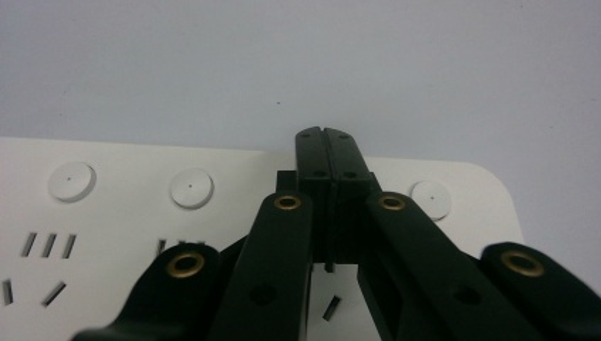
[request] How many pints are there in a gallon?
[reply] There are eight pints in a gallon.
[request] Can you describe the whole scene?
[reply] A black robotic gripper with brass-coloured rings at its joints reaches forward with its fingers closed. Beyond it is a white panel with rounded corners, round raised discs and dark slots, set against a plain pale background.
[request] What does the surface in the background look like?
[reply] It is a plain, smooth surface in a pale bluish grey.
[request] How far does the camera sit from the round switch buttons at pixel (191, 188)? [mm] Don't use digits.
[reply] one hundred six millimetres
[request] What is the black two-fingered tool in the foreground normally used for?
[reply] Gripping and picking up objects
